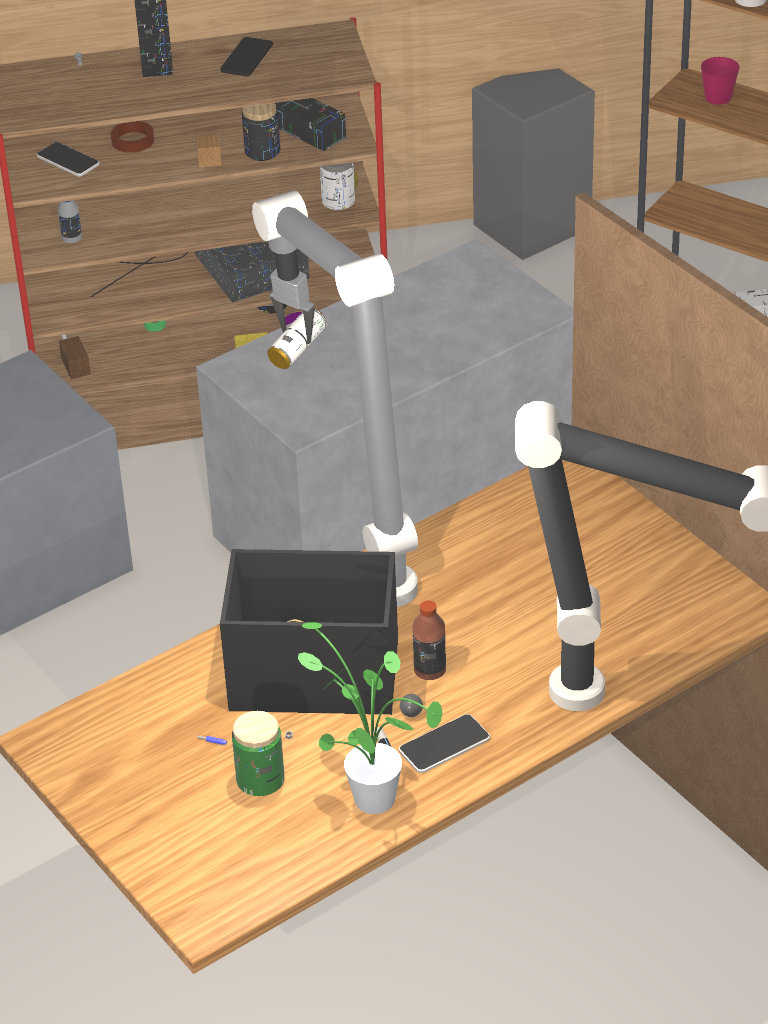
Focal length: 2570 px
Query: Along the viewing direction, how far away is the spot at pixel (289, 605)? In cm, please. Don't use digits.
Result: Four hundred seventy-nine centimetres.
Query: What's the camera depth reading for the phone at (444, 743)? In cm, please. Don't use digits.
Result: Four hundred sixty-two centimetres.
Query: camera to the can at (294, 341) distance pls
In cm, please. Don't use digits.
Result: Four hundred ninety-five centimetres.
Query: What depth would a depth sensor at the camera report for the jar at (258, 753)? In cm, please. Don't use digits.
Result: Four hundred forty-seven centimetres.
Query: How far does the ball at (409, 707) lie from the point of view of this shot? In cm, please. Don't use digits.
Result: Four hundred sixty-six centimetres.
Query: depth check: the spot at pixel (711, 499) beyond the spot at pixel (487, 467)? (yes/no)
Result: No.
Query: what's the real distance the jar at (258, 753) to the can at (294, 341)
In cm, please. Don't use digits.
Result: Eighty-nine centimetres.
